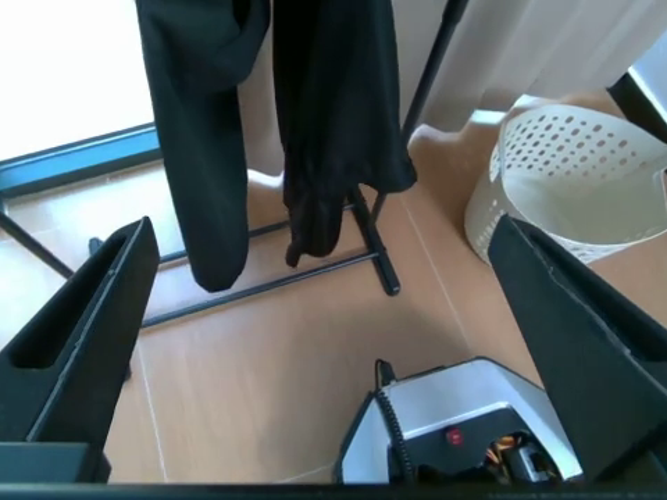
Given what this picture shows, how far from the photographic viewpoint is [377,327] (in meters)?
1.220

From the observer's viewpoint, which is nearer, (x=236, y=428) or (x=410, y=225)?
(x=236, y=428)

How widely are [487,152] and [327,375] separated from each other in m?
0.885

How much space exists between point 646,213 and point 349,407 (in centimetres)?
89.2

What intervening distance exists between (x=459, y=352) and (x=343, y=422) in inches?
14.00

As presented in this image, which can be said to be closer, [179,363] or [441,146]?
[179,363]

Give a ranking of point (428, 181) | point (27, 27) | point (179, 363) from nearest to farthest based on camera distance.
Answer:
1. point (27, 27)
2. point (179, 363)
3. point (428, 181)

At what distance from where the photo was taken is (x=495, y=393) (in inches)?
36.87

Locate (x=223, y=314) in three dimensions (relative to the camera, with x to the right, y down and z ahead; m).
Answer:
(-0.302, 0.176, 1.203)

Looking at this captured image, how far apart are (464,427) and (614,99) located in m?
1.348

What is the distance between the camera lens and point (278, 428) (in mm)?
1082

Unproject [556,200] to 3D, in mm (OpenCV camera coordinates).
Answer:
(645, -144, 1366)

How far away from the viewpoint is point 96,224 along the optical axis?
127.2 centimetres

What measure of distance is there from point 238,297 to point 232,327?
0.263ft

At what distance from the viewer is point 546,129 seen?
1.223m

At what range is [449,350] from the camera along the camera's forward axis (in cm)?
120.6

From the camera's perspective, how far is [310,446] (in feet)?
3.508

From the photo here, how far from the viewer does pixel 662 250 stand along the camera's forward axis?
4.531ft

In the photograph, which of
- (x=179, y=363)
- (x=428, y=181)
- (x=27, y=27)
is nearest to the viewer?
(x=27, y=27)

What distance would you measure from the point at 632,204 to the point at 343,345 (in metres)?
0.831

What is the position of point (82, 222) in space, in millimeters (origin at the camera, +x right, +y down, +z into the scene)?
(-744, -81, 1269)

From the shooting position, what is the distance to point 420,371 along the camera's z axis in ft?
3.855
